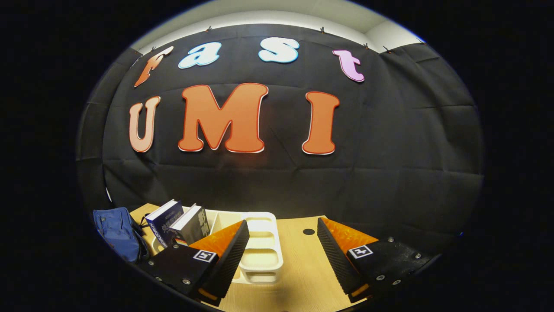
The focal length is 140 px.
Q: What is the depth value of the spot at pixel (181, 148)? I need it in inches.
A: 18.2
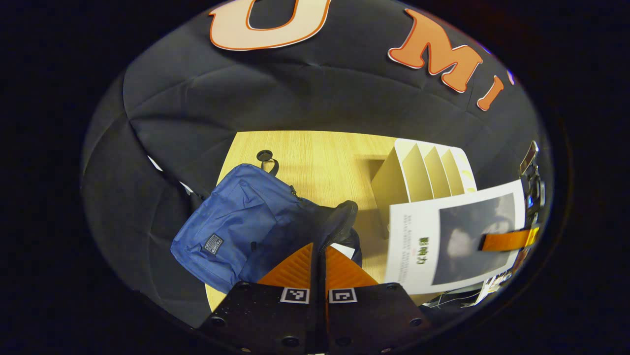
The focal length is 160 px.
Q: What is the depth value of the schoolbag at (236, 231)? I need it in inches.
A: 10.6
